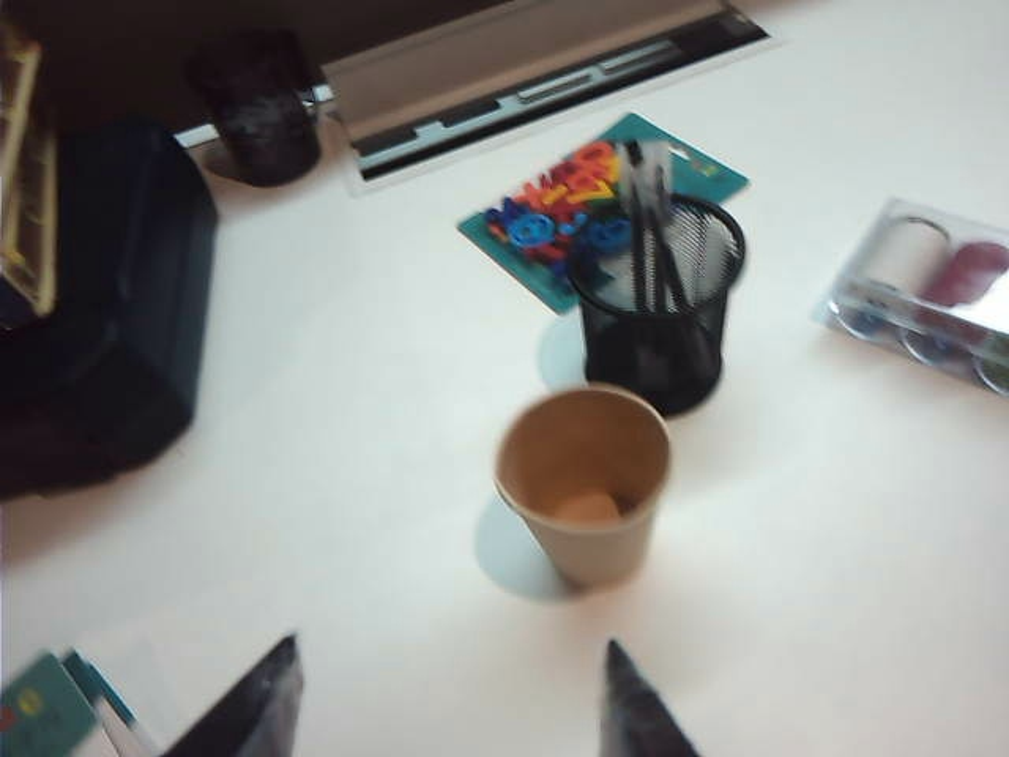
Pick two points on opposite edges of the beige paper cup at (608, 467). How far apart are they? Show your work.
True size ≈ 7.3 cm
Edge pixels: (530, 529), (664, 424)
Size in the image = √((664 - 530)² + (529 - 424)²) = 170 px
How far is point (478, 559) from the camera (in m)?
0.38
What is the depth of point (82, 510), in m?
0.44
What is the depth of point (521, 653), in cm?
35.0
